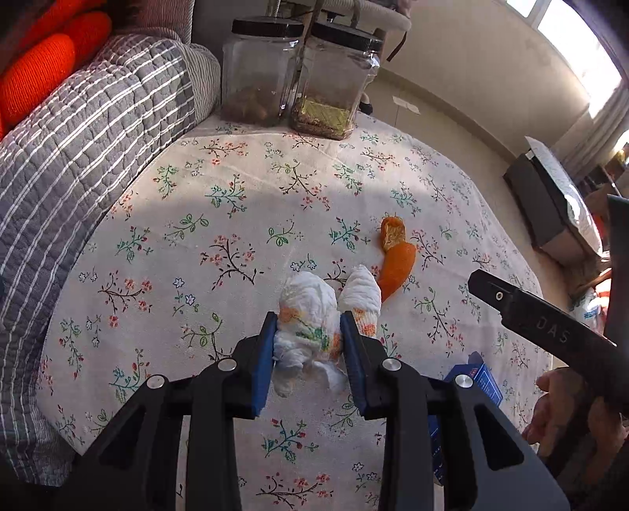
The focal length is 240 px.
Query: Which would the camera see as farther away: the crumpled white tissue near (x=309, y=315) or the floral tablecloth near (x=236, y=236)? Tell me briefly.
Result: It's the floral tablecloth.
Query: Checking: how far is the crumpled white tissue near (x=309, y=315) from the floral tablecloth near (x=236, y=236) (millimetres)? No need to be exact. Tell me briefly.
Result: I'd say 137 millimeters.
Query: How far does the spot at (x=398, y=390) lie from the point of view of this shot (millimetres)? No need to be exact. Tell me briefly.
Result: I'd say 62 millimeters.
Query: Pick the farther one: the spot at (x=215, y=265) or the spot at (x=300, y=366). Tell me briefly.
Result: The spot at (x=215, y=265) is the farther one.
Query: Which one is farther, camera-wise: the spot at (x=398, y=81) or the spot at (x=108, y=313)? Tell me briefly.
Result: It's the spot at (x=398, y=81).
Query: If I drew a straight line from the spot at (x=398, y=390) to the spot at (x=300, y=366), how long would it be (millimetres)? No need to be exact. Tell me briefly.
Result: Roughly 45 millimeters.
